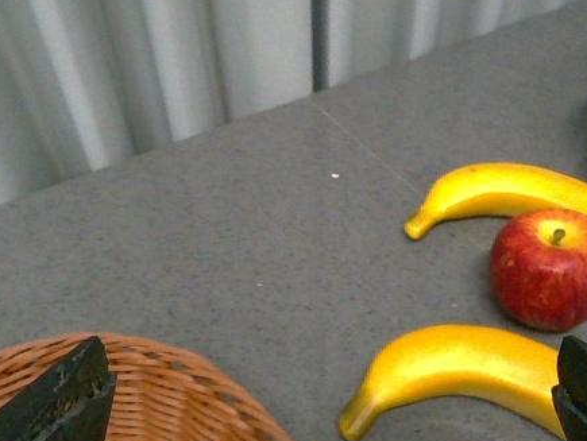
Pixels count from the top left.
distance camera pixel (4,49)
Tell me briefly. I'd estimate 43.4 centimetres.
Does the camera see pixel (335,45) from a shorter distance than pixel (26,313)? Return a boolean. false
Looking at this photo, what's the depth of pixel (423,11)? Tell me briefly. 61.4 centimetres or so.
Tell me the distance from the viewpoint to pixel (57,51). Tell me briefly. I'd estimate 43.1 centimetres.
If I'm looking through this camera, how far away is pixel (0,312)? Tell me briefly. 37.3 centimetres, roughly.
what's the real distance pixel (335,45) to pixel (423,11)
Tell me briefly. Approximately 12.1 centimetres.
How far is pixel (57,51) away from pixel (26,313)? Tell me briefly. Roughly 21.1 centimetres in a straight line.
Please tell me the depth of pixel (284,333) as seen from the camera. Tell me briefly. I'd say 35.5 centimetres.
